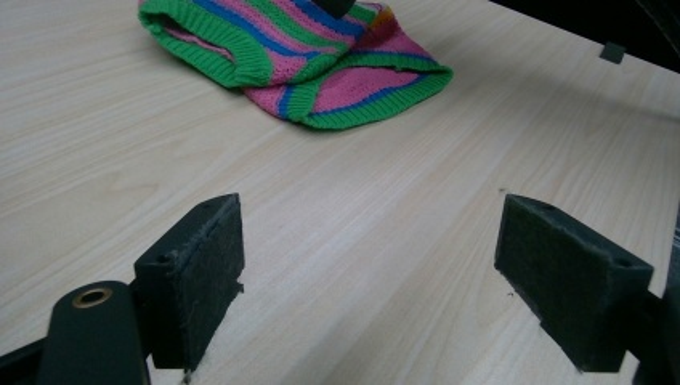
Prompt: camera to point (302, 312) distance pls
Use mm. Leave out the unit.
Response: 152

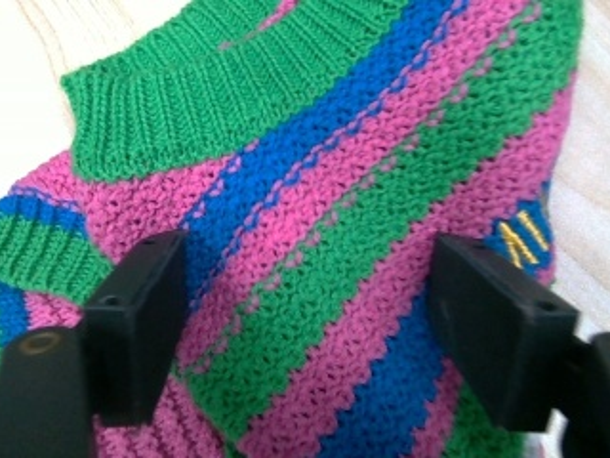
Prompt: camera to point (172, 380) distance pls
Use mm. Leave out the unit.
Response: 91

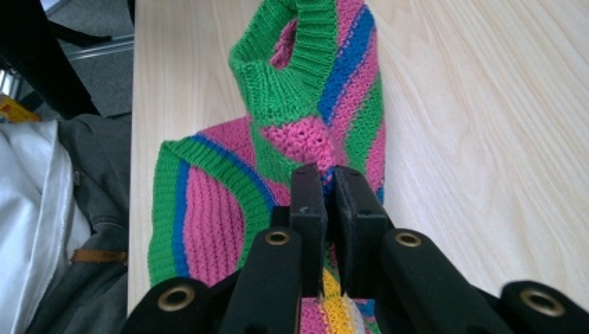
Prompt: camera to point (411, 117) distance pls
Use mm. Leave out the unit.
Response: 229

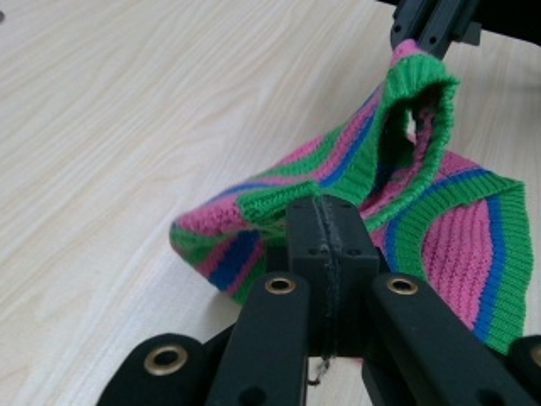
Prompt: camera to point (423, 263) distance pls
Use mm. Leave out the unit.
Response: 204

